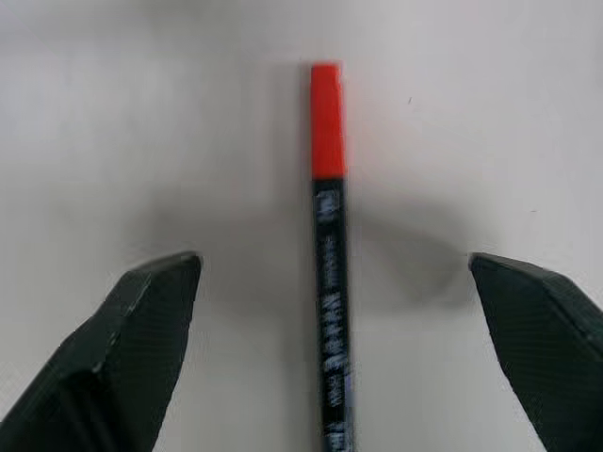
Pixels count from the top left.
Estimate the true distance between the surface at (408, 226) and the red cap seen at (327, 122). Round it. Write numbers in words. Four centimetres.
Depth of the red cap seen at (327, 122) from the viewer? Round it. Write numbers in words. Ten centimetres.
Using depth, how far is the surface at (104, 226) from the surface at (419, 332)? Round it. Write numbers in words. Ten centimetres.
What's the as-the-crow-flies distance from the surface at (259, 245) to the surface at (330, 400)? Round it. Write numbers in words. Five centimetres.
What's the depth of the surface at (104, 226) in this frame? Round it. Write numbers in words. Eleven centimetres.
Tell me the distance from the viewpoint to the surface at (408, 226). Round it. Write numbers in words. Eleven centimetres.
What depth would a depth sensor at the camera report for the surface at (330, 400)? Round it. Write numbers in words. Ten centimetres.
